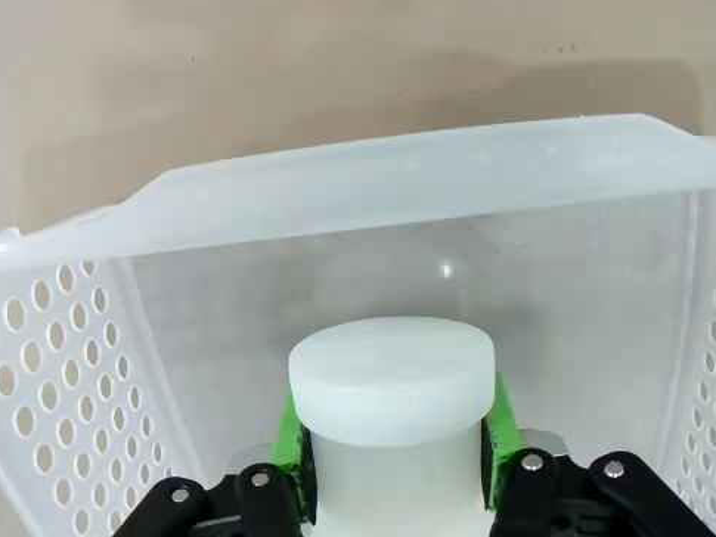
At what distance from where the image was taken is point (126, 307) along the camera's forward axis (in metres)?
0.157

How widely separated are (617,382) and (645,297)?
0.104 ft

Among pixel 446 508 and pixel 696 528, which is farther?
pixel 446 508

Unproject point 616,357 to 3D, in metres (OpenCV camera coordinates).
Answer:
(0.084, 0.029, 0.159)

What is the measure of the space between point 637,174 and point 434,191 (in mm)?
29

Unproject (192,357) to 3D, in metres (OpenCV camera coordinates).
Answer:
(-0.053, 0.029, 0.166)

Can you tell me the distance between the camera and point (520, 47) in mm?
131

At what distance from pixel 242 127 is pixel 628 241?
0.116 metres

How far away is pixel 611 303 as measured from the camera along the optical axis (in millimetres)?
152

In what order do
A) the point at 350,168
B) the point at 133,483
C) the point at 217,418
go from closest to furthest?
the point at 350,168 → the point at 133,483 → the point at 217,418

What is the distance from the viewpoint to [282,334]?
6.35 inches

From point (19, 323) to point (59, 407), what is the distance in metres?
0.026

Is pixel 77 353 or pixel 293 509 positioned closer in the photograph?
pixel 293 509

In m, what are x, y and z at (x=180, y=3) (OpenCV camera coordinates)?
(-0.050, -0.073, 0.130)

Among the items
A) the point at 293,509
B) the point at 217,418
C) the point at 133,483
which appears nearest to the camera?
the point at 293,509

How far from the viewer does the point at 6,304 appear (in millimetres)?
106

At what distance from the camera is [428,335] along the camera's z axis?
5.16 inches

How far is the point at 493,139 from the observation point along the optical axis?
66mm

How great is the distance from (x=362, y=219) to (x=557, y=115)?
0.090 m

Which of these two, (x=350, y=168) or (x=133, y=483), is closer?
(x=350, y=168)

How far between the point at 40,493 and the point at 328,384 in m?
0.079

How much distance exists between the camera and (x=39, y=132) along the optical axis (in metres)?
0.144

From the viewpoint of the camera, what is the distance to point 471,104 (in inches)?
5.39
